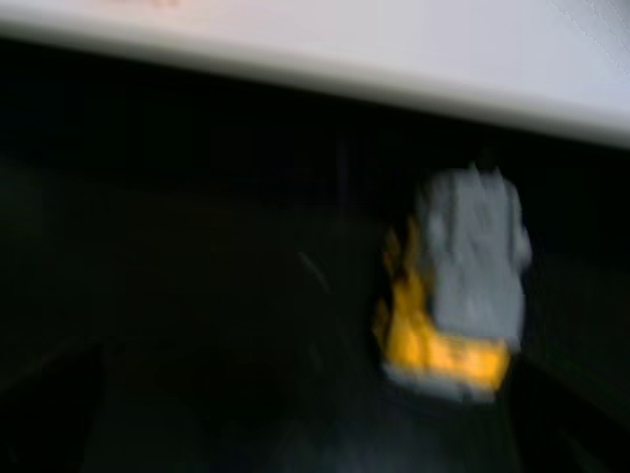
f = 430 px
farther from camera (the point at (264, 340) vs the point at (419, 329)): The point at (264, 340).
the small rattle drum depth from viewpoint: Not in view.
